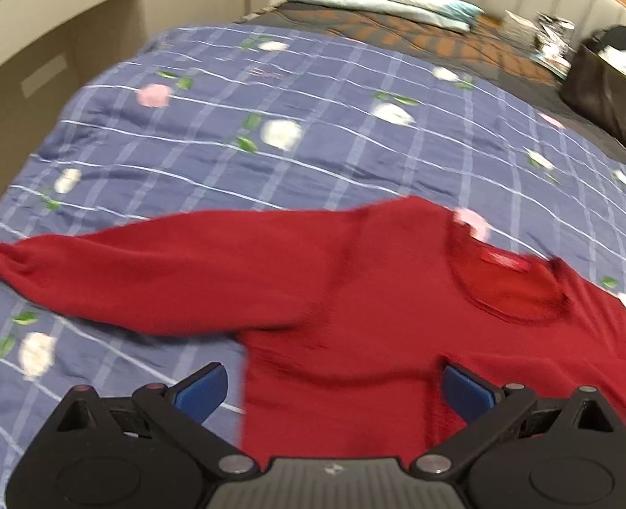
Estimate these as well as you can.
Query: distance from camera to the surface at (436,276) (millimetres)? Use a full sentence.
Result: The camera sees the surface at (436,276) at a depth of 305 mm.
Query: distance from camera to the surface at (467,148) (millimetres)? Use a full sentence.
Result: The camera sees the surface at (467,148) at a depth of 425 mm.
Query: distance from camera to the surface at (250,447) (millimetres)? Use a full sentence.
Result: The camera sees the surface at (250,447) at a depth of 213 mm.
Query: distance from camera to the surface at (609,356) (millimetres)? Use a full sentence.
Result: The camera sees the surface at (609,356) at a depth of 261 mm.
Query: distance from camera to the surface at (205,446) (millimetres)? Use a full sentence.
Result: The camera sees the surface at (205,446) at a depth of 63 mm.
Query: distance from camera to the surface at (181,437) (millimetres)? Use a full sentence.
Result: The camera sees the surface at (181,437) at a depth of 65 mm.
